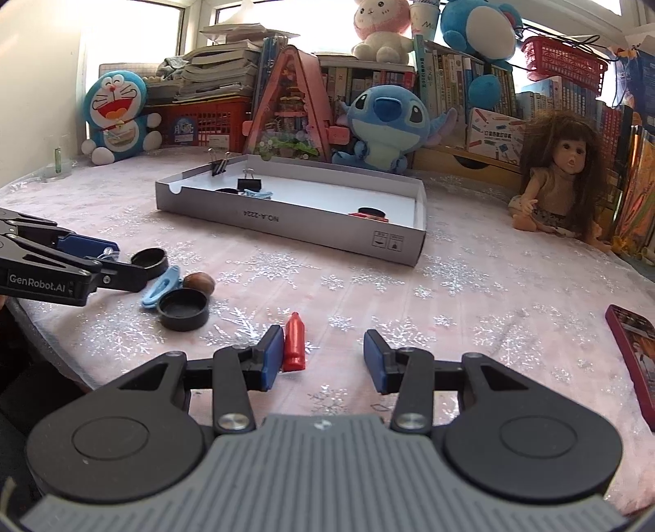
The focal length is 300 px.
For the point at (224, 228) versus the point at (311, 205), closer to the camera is the point at (224, 228).
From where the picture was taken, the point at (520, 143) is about 498 millimetres away.
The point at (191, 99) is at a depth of 625 millimetres.
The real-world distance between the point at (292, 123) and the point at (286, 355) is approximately 505 millimetres.
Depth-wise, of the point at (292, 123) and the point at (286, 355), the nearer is the point at (286, 355).
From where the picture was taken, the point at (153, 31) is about 657 millimetres away.
